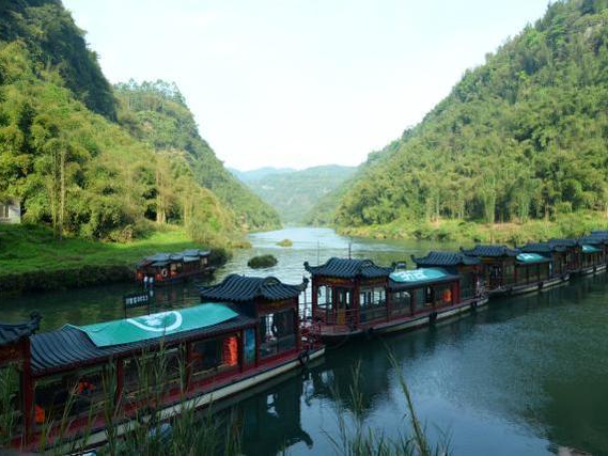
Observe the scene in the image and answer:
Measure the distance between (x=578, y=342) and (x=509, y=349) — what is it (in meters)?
4.84

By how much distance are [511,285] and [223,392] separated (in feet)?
105

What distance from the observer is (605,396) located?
20.3 meters

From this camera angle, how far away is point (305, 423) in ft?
61.8

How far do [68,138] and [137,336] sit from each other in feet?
170

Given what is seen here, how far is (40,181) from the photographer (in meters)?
55.7

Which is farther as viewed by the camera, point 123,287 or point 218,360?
point 123,287

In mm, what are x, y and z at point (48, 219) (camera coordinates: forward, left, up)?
(58179, 30520, 1018)

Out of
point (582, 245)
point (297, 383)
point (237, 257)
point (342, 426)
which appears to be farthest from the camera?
point (237, 257)

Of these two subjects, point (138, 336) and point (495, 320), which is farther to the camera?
point (495, 320)

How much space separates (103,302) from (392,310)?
78.3 ft

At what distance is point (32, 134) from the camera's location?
56.0 m

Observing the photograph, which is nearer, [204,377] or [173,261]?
[204,377]

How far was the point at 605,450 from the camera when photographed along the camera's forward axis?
629 inches

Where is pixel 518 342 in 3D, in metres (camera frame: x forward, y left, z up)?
(28.85, -13.14, -6.99)

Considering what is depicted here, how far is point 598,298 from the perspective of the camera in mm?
41625

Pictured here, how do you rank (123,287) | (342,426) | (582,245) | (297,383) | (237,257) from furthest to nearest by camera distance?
1. (237,257)
2. (582,245)
3. (123,287)
4. (297,383)
5. (342,426)

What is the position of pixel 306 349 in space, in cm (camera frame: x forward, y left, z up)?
(2394, -12, -610)

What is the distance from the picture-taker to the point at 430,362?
25290mm

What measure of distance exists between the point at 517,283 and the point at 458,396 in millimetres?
27257

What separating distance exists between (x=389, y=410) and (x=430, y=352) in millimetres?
8119

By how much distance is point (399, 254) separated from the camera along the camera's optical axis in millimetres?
77374

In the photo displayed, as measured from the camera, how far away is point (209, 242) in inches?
2875
